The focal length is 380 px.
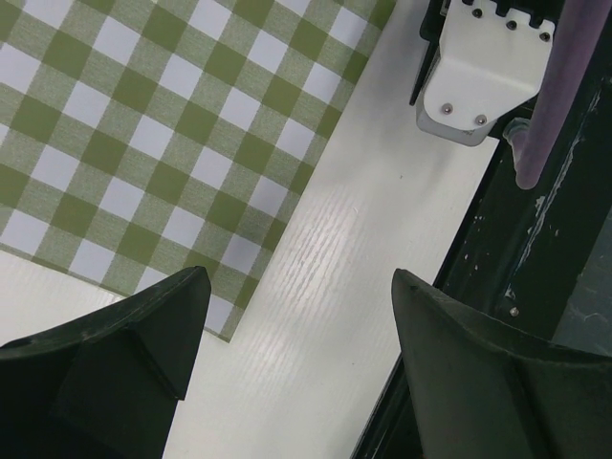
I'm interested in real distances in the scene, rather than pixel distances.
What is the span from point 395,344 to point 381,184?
14.1cm

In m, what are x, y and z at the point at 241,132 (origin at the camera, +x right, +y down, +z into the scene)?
(-0.053, -0.077, 0.287)

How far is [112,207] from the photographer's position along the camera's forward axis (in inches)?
10.69

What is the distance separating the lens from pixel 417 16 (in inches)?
12.23

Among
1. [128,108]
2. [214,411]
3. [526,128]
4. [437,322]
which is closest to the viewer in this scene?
[437,322]

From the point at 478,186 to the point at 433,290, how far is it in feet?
0.841

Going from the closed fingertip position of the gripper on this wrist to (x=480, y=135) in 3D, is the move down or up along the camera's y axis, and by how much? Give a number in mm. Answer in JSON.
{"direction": "up", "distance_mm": 72}

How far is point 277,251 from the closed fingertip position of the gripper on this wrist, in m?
0.152

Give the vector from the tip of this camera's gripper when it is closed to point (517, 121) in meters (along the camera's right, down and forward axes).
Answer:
(0.117, -0.076, 0.051)

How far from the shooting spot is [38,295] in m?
0.265

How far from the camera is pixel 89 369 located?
0.232 feet

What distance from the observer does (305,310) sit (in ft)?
1.015

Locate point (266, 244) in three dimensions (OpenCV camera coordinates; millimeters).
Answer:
(-35, 9, 298)

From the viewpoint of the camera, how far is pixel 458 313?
3.79 inches

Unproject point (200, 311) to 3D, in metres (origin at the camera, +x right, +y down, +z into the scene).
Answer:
(-0.040, 0.029, 0.138)

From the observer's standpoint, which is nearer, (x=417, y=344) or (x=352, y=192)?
(x=417, y=344)

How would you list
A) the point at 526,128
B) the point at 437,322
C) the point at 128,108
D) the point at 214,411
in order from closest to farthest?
the point at 437,322, the point at 526,128, the point at 128,108, the point at 214,411

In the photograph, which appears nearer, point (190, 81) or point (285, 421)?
point (190, 81)

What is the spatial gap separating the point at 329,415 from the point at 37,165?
0.977ft

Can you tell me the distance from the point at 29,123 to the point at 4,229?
0.076 metres

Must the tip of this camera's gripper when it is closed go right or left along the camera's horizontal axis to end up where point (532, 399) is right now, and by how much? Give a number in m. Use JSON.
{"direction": "right", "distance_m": 0.037}

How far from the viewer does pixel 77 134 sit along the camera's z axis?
0.862 feet

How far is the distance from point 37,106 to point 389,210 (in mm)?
272

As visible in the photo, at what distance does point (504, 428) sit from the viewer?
0.063 meters

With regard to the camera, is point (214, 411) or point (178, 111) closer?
point (178, 111)

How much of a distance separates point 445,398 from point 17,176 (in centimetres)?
30.0

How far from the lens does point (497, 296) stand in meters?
0.345
